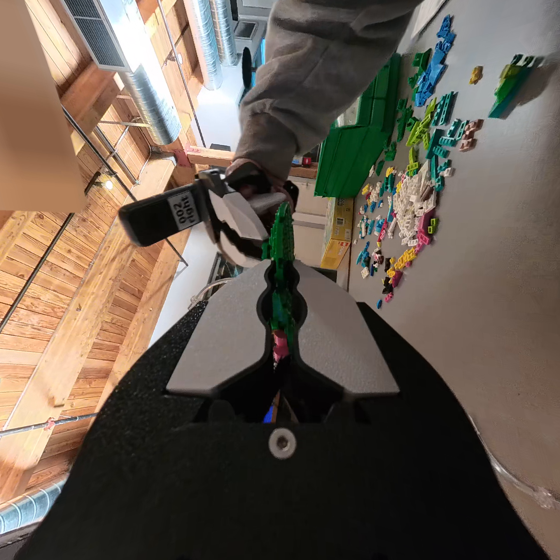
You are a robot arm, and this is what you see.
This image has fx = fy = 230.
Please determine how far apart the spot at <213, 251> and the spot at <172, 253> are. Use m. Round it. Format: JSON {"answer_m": 0.8}
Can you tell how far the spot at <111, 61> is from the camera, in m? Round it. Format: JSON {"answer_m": 2.1}
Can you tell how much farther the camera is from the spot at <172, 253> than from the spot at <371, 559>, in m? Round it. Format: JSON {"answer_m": 4.4}
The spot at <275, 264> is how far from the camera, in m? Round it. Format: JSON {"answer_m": 0.1}
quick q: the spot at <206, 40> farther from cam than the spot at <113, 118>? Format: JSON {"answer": true}
